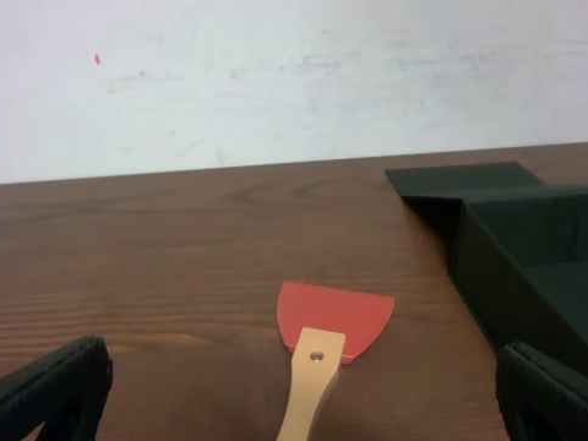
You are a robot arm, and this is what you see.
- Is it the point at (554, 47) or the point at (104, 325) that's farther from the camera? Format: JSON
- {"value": "point at (554, 47)"}
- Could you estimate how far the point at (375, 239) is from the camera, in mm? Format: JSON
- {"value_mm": 430}
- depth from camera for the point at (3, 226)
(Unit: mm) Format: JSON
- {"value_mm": 498}
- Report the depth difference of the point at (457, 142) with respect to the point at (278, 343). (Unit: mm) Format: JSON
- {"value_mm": 288}
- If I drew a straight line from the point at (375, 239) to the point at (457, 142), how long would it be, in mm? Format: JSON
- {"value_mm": 276}
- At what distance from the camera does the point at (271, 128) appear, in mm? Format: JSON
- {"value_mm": 572}
